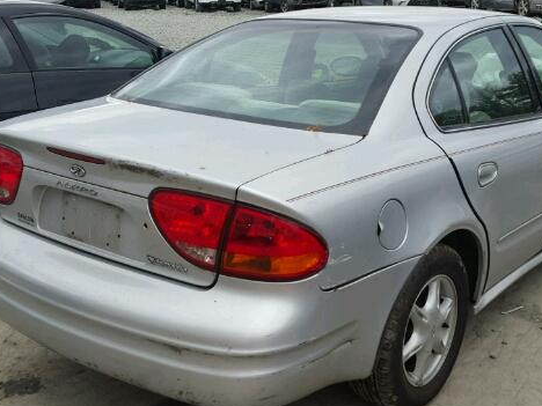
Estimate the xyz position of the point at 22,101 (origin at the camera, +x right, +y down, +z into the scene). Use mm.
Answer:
(-1580, -648, 5009)

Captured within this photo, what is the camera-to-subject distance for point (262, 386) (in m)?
2.40

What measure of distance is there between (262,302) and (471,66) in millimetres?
1686

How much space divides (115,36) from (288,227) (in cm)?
383

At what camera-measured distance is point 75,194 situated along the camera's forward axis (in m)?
2.80

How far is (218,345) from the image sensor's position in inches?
93.2

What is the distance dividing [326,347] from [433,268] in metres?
0.62

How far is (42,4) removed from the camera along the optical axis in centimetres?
551

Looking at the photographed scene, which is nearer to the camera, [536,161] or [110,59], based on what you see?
[536,161]

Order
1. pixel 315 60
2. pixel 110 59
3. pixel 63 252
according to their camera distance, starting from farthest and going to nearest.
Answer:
1. pixel 110 59
2. pixel 315 60
3. pixel 63 252

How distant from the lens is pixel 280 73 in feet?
11.4

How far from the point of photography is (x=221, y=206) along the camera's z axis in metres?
2.43

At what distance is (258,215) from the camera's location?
2395mm

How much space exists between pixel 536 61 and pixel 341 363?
2196 mm

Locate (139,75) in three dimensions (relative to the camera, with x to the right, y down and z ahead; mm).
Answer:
(-649, -629, 3870)

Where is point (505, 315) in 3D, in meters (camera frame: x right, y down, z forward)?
(1.22, 0.58, 3.98)

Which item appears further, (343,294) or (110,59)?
(110,59)

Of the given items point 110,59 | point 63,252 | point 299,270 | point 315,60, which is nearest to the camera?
point 299,270

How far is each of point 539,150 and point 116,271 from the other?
6.82 feet

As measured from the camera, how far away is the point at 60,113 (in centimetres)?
330

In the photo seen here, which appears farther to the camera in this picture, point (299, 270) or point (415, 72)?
point (415, 72)

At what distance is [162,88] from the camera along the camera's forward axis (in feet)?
11.7

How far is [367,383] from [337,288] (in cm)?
58
